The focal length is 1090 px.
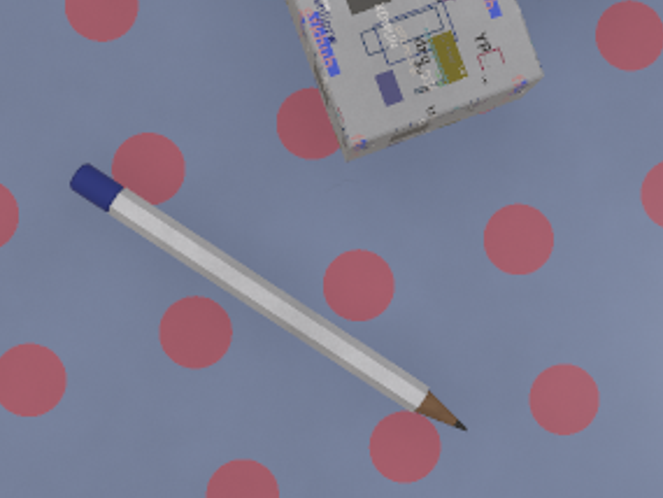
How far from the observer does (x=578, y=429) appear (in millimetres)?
358

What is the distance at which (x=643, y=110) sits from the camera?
36.2 cm

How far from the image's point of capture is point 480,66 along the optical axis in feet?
1.056

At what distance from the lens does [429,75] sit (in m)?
0.321

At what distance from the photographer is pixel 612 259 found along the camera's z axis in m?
0.360

